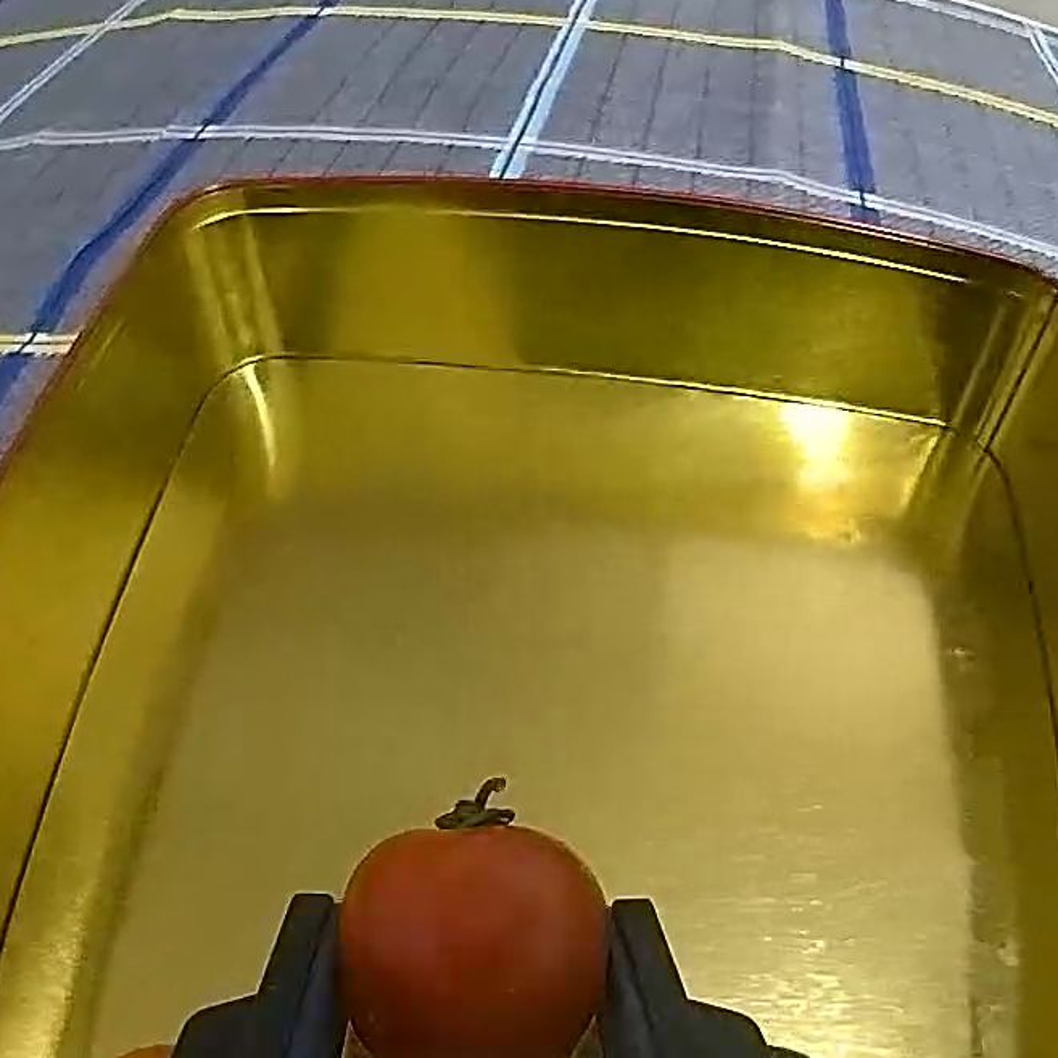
For the gold tin tray located at (762, 540) to get to the red tomato located at (466, 925), it must be dragged across the image to the left.
Sliding the gold tin tray located at (762, 540) over to the red tomato located at (466, 925) would move it in the image in this vertical direction: down.
the gold tin tray located at (762, 540) is the destination; in depth from the camera, the red tomato located at (466, 925) goes farther
